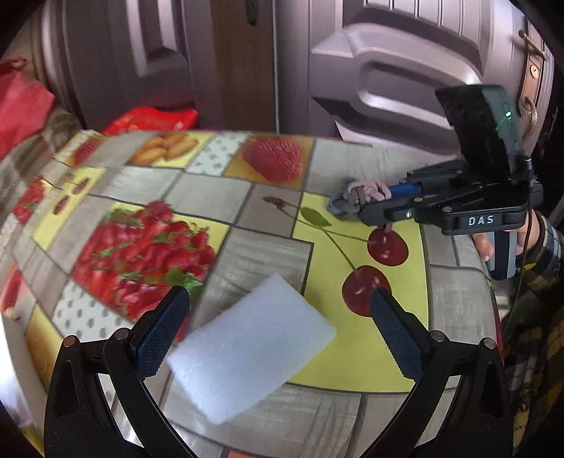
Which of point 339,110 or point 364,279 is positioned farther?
point 339,110

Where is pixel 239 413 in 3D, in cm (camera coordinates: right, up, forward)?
(-2.3, -10.7, 9.2)

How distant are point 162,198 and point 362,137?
49.4 centimetres

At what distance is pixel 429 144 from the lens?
1.441 ft

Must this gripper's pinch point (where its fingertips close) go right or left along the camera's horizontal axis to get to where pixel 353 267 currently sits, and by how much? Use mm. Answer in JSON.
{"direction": "right", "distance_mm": 56}

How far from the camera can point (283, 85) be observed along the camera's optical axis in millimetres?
433

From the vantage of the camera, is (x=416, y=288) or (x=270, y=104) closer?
(x=416, y=288)

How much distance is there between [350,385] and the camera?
0.335 ft

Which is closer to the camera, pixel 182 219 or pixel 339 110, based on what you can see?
pixel 182 219

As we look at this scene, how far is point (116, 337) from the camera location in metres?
0.06

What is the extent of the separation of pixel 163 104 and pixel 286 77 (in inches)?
15.98

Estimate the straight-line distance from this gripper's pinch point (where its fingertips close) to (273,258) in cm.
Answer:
3.3

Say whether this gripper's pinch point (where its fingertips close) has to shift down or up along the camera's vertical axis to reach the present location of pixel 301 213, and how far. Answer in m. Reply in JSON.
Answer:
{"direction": "up", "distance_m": 0.050}

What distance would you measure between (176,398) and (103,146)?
1.421 feet

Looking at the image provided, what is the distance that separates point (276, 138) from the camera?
0.836 ft

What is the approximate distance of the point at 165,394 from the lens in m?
0.09

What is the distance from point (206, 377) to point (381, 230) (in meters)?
0.17

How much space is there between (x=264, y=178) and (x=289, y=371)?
170 millimetres

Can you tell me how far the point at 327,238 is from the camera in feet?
0.56

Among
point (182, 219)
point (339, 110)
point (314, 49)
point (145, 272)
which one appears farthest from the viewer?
point (339, 110)

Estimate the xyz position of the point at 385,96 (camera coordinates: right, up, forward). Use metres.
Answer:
(0.249, 0.314, 0.390)

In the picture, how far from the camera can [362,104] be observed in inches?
16.73

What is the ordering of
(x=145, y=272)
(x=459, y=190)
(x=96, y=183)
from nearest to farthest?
(x=459, y=190), (x=145, y=272), (x=96, y=183)

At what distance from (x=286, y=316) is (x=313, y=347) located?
25 mm

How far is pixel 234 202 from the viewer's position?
19.3cm

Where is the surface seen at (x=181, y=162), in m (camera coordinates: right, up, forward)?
(-0.116, 0.081, 0.230)

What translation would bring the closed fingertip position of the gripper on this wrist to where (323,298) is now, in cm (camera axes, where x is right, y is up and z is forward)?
(3.1, -1.1, 1.0)
